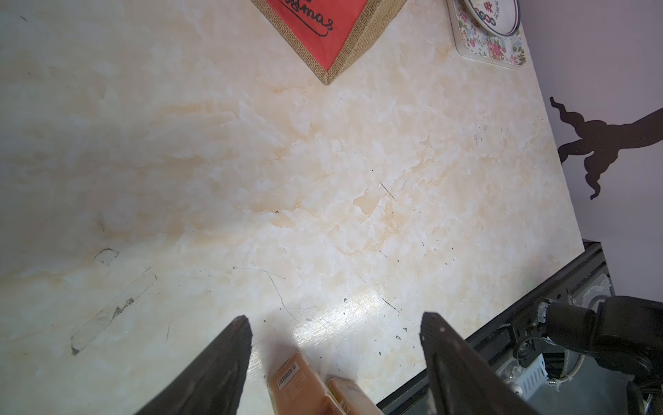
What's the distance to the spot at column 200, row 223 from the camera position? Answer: 8.7 inches.
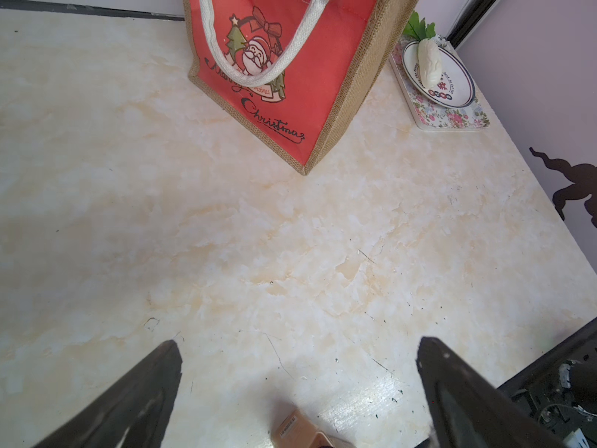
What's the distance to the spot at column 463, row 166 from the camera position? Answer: 21.0 inches.
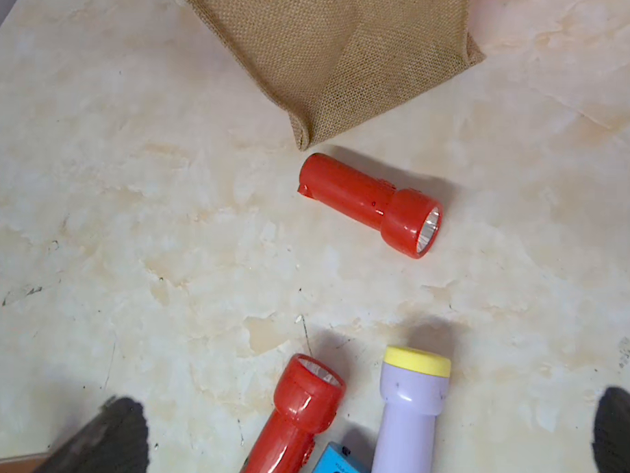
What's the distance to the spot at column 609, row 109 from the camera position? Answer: 13.3 inches.
